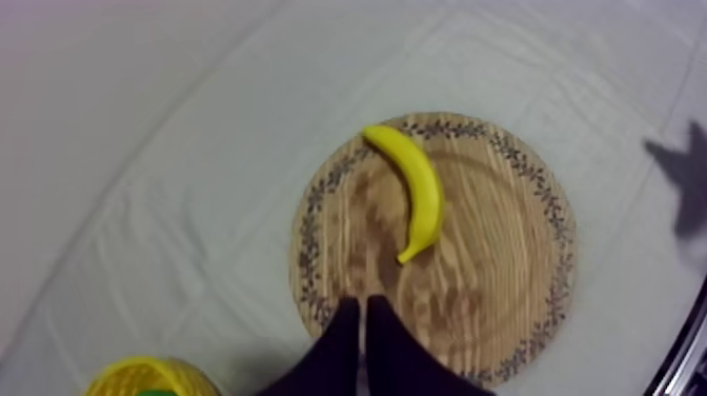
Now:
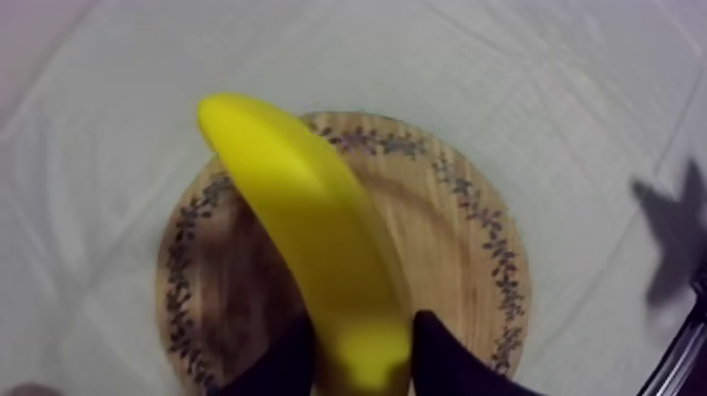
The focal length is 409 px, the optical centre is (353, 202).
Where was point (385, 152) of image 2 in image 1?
[456, 136]
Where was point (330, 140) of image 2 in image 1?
[417, 132]
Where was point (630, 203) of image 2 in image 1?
[645, 157]
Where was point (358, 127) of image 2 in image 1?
[436, 122]
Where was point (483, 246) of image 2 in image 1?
[534, 194]
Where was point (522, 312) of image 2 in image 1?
[570, 241]
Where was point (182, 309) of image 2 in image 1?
[312, 264]
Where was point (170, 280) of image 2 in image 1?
[303, 242]
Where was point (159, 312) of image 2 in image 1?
[293, 271]
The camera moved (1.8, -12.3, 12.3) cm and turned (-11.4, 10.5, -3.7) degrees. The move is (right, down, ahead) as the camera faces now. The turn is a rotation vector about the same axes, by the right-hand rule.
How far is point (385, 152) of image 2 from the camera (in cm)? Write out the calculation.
Same point in image 1: (456, 136)
Lens distortion: small
With the camera's turn undone = (456, 136) rotated by (11.4, -10.5, 3.7) degrees = (389, 56)
Disparity in y = 56 − 152 = -96 px
Pixels from centre = 56 − 202 = -146 px
Depth = (focal length × move down − pixels from centre × move ahead) ÷ disparity = (409 × (-12.3) − (-146) × 12.3) ÷ (-96) = (-5030.7 − (-1795.8)) ÷ (-96) = -3234.9 ÷ (-96) = 33.7 cm
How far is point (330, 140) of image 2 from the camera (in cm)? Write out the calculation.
Same point in image 1: (417, 132)
Lens distortion: small
With the camera's turn undone = (417, 132) rotated by (11.4, -10.5, 3.7) degrees = (350, 48)
Disparity in y = 48 − 140 = -92 px
Pixels from centre = 48 − 202 = -154 px
Depth = (focal length × move down − pixels from centre × move ahead) ÷ disparity = (409 × (-12.3) − (-154) × 12.3) ÷ (-92) = (-5030.7 − (-1894.2)) ÷ (-92) = -3136.5 ÷ (-92) = 34.1 cm
